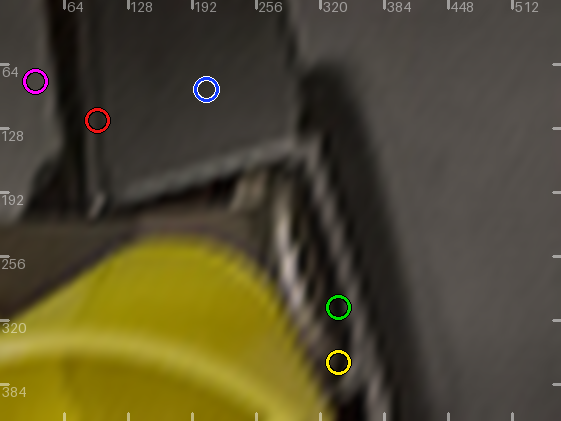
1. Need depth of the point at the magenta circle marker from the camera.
52cm
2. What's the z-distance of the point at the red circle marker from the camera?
53cm
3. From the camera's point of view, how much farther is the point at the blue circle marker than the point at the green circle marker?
10cm
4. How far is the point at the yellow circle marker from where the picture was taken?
38cm
